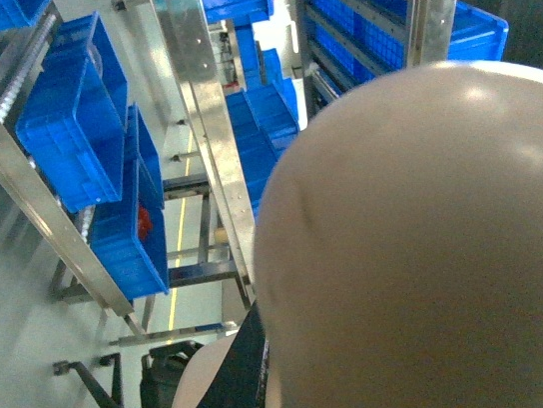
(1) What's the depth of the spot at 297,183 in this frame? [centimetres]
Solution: 6.2
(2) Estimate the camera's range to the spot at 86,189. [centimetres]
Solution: 123.0
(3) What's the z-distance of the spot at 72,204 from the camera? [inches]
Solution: 49.1
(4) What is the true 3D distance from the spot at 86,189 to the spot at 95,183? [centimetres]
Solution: 3.5
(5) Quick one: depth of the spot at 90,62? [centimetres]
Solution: 140.5
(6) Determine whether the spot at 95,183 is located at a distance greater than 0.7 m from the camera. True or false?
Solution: True.
